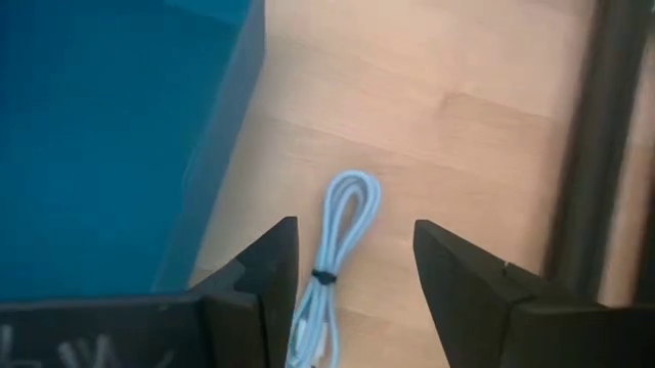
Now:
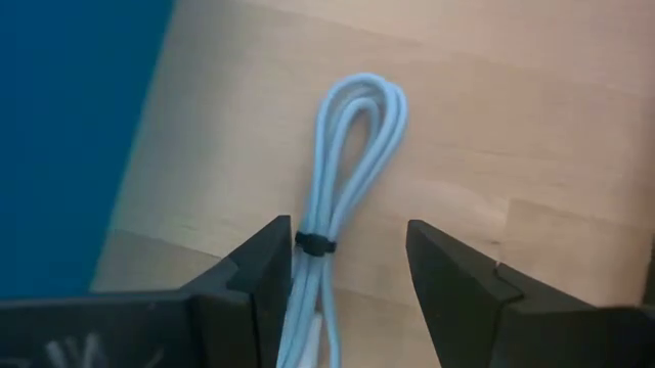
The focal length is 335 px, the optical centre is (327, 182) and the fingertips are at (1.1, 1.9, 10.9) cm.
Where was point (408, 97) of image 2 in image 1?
[382, 187]
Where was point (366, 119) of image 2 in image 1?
[356, 199]
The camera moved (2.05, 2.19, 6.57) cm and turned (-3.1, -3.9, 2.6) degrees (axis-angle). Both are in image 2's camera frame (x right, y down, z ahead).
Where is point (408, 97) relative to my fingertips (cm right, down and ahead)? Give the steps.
Match in image 1: (382, 187)
Lens distortion: small
With the camera's turn undone = (382, 187) rotated by (3.1, 3.9, -2.6) degrees = (406, 166)
Shift in y = 166 - 97 = 69 px
Pixels from centre = 166 - 182 = -16 px
Depth = (focal length · move down - pixels from centre · move ahead) / shift = (335 · 2.19 - (-16) · 6.57) / 69 = (733.65 - (-105.12)) / 69 = 838.77 / 69 = 12.2 cm
Right of the camera = (x - centre x) · depth / focal length = (408 - 327) · 12.2 / 335 = 2.9 cm
Down from the camera = (y - centre y) · depth / focal length = (97 - 182) · 12.2 / 335 = -3.1 cm
Offset = (right, down, depth) - fingertips = (2.9, -3.1, 12.2) - (1.1, 1.9, 10.9) = (1.8, -5.0, 1.3) cm
Between the fingers? no
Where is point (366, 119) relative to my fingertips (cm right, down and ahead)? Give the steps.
Match in image 1: (356, 199)
Lens distortion: small
With the camera's turn undone = (356, 199) rotated by (3.1, 3.9, -2.6) degrees = (379, 179)
Shift in y = 179 - 119 = 60 px
Pixels from centre = 179 - 182 = -3 px
Depth = (focal length · move down - pixels from centre · move ahead) / shift = (335 · 2.19 - (-3) · 6.57) / 60 = (733.65 - (-19.71)) / 60 = 753.36 / 60 = 12.6 cm
Right of the camera = (x - centre x) · depth / focal length = (366 - 327) · 12.6 / 335 = 1.5 cm
Down from the camera = (y - centre y) · depth / focal length = (119 - 182) · 12.6 / 335 = -2.4 cm
Offset = (right, down, depth) - fingertips = (1.5, -2.4, 12.6) - (1.1, 1.9, 10.9) = (0.4, -4.3, 1.7) cm
Between the fingers? no
